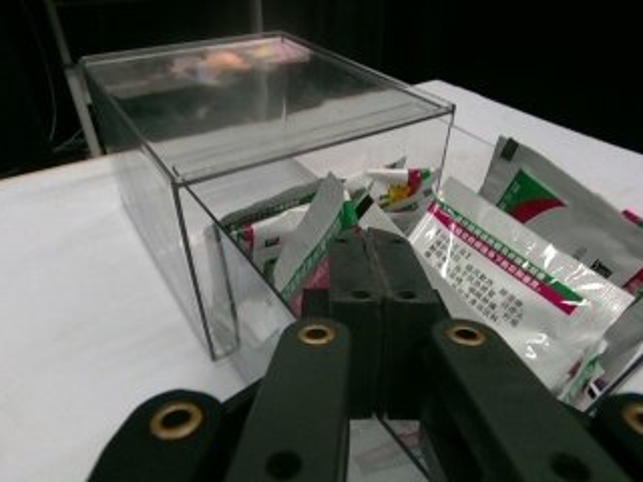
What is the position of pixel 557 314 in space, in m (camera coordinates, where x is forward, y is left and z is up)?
(0.135, -0.073, -0.023)

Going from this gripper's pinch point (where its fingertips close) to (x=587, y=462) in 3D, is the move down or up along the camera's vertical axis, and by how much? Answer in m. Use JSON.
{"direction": "down", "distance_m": 0.016}

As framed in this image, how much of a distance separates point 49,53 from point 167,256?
1.663m

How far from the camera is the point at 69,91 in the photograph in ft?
5.213

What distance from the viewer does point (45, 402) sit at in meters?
0.210

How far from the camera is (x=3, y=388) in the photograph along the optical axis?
0.215 meters

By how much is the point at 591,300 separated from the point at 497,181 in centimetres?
7.0

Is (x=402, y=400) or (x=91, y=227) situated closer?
(x=402, y=400)

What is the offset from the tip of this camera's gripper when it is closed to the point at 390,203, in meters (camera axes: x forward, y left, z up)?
(0.129, -0.029, 0.028)

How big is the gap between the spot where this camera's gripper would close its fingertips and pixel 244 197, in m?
0.084

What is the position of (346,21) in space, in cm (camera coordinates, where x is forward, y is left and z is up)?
(202.1, -11.7, 102.4)

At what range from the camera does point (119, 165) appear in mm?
280

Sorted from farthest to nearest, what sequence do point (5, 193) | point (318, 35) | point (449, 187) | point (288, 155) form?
point (318, 35) → point (5, 193) → point (288, 155) → point (449, 187)

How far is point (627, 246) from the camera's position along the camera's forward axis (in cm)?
15.1

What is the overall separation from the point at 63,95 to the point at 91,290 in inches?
64.44

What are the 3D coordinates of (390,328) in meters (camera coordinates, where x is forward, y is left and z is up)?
(0.080, -0.013, -0.016)

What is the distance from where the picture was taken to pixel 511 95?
4.002ft

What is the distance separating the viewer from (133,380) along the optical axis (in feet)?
0.724

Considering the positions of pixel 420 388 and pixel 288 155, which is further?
pixel 288 155

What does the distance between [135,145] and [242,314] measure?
97 mm

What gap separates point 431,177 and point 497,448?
20.6cm

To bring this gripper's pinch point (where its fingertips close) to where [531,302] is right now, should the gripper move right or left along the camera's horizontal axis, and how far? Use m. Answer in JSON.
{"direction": "right", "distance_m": 0.058}

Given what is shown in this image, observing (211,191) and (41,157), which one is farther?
(41,157)

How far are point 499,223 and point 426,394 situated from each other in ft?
0.292

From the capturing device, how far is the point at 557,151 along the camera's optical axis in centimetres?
44.7

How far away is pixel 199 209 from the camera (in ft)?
0.547

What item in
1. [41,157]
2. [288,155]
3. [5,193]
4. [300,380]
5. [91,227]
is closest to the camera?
[300,380]
